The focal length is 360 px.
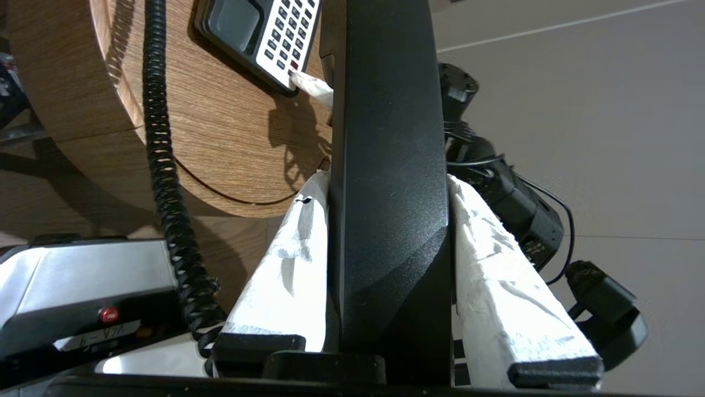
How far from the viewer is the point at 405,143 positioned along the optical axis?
0.105 m

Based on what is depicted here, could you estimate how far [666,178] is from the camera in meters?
0.793

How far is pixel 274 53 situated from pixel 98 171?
0.244 m

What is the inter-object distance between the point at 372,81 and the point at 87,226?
38.31 inches

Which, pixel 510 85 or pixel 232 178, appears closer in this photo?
pixel 232 178

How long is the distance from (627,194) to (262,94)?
0.840 metres

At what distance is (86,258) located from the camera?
58.9 centimetres

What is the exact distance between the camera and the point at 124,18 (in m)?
0.315

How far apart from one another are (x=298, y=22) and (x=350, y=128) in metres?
0.427

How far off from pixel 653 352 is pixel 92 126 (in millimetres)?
1098

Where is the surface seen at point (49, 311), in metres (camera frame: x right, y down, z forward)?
(-0.467, 0.166, 0.540)

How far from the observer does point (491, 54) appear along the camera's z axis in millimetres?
985

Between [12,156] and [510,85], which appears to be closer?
[12,156]

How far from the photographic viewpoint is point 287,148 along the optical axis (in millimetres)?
523

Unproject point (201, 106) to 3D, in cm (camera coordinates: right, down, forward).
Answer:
(-16.9, -10.5, 39.0)

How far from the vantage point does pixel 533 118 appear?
92.7 cm

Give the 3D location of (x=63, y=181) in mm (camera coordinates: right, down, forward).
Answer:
(-656, -48, 795)

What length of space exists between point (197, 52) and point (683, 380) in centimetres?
110.2

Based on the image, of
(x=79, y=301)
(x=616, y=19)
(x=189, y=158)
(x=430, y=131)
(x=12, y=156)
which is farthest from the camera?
(x=616, y=19)

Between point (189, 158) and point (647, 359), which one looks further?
point (647, 359)

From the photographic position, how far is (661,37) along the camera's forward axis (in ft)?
2.635

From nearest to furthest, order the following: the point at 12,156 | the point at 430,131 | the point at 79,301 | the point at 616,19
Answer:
the point at 430,131
the point at 79,301
the point at 12,156
the point at 616,19

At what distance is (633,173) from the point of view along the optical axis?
822 mm
